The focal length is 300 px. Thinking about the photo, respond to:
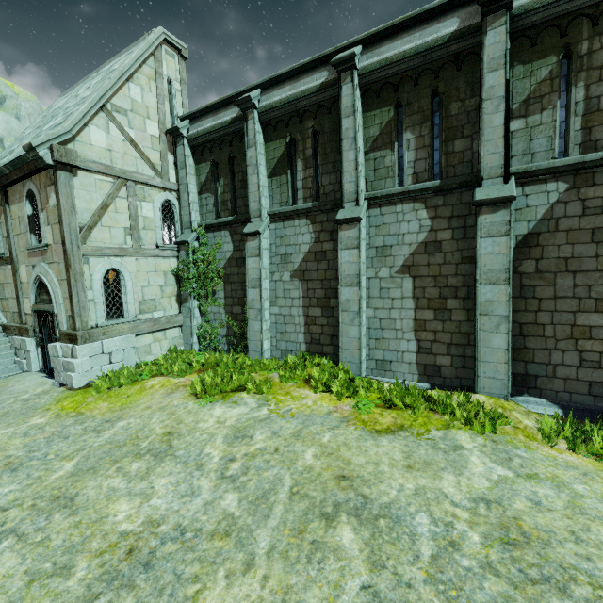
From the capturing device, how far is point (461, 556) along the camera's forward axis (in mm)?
3299

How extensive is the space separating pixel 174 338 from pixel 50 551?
9.15 m

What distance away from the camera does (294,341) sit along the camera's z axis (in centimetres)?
1084

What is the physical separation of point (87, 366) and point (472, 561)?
35.4ft

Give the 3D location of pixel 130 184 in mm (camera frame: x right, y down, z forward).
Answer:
(-6381, -4377, 11250)

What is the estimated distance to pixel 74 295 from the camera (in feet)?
31.8

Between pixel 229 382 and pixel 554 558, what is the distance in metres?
6.94

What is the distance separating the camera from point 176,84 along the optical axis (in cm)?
1304

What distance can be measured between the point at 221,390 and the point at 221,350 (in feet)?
13.9

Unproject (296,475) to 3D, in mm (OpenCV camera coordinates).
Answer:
(-83, 2786, 4832)

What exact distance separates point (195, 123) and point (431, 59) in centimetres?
906

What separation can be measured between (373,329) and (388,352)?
2.74ft

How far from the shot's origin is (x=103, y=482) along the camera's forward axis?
533 cm

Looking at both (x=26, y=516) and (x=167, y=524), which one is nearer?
(x=167, y=524)

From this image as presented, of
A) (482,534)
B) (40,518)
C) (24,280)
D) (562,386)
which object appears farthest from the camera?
(24,280)

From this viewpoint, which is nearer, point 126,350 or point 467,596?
point 467,596

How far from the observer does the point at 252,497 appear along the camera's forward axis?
15.0 ft

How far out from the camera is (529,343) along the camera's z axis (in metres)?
7.46

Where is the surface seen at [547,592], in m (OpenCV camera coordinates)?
(2.37, 2.80, 2.90)

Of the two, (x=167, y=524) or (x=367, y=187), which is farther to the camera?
(x=367, y=187)

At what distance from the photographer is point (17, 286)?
11.7m

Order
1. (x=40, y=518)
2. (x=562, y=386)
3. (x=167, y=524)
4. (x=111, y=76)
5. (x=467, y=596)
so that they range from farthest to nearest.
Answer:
(x=111, y=76) → (x=562, y=386) → (x=40, y=518) → (x=167, y=524) → (x=467, y=596)

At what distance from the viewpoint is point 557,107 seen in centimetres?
703
